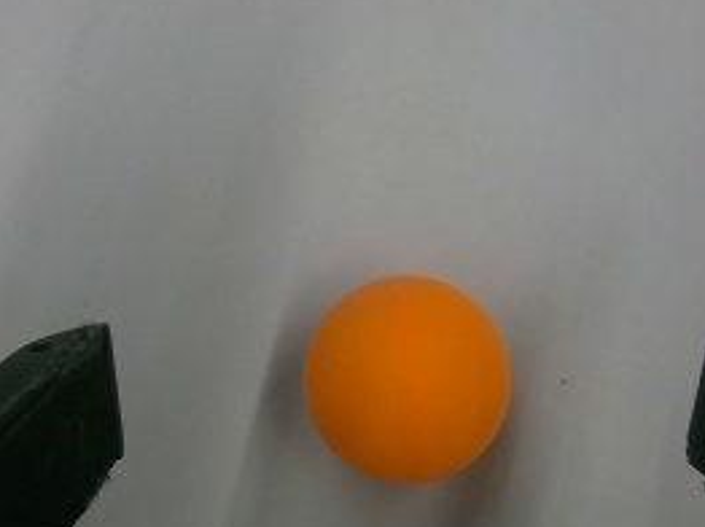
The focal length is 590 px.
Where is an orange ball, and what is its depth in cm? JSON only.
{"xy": [404, 361], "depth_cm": 10.5}
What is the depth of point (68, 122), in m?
0.17
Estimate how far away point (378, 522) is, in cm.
14.0
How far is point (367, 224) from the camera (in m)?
0.15
